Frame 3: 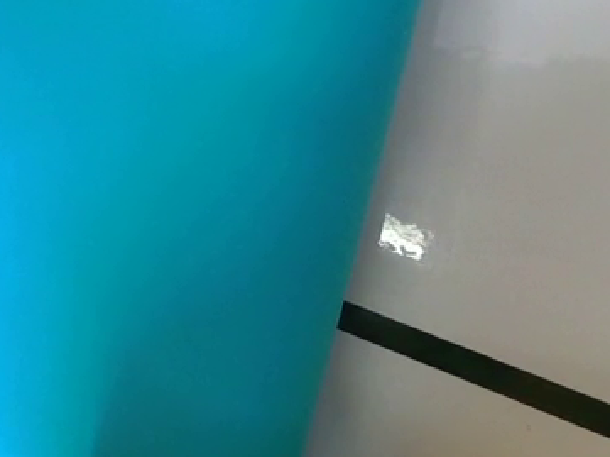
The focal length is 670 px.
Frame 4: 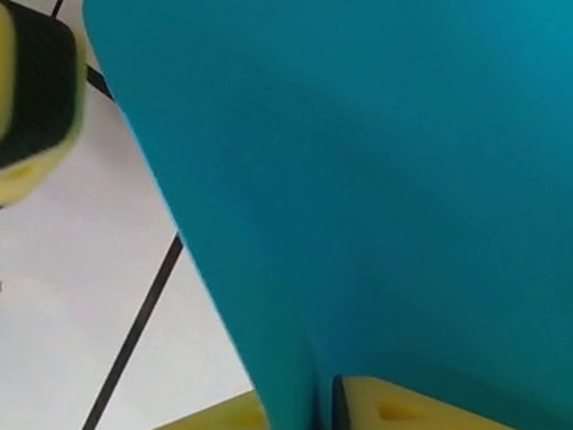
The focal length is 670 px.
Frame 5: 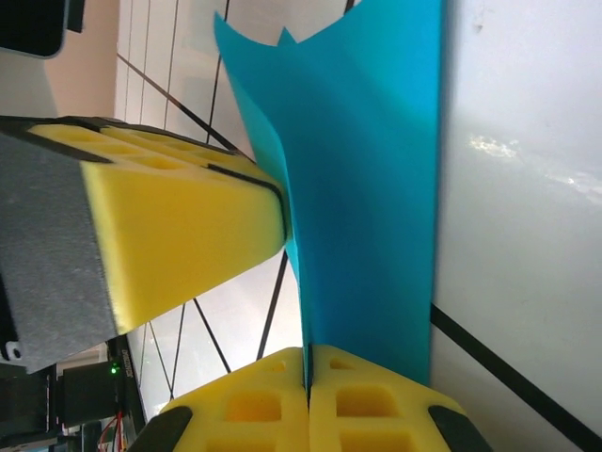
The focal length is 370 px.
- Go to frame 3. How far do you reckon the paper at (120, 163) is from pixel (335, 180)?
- 1.2 inches
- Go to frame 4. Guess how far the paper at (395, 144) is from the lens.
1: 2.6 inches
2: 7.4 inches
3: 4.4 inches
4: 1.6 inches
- 3
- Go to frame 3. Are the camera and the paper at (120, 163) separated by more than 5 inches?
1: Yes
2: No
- 2
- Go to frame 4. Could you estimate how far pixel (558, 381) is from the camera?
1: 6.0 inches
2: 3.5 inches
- 2
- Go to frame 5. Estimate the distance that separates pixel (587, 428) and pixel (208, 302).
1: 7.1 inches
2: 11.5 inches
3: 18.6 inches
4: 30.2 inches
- 1
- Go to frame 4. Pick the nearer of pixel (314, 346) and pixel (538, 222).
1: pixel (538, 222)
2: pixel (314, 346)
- 1
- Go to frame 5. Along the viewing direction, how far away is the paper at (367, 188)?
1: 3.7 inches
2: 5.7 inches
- 1
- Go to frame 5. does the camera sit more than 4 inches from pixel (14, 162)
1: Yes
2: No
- 2
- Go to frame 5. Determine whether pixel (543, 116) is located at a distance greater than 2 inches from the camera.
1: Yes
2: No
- 1
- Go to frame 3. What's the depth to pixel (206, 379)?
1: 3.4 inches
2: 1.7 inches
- 1
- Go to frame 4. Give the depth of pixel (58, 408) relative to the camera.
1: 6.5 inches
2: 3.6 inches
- 1
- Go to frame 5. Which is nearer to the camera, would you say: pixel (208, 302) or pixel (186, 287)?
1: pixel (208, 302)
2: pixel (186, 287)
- 2
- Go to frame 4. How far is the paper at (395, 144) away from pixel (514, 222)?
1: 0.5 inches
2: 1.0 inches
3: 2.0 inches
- 2
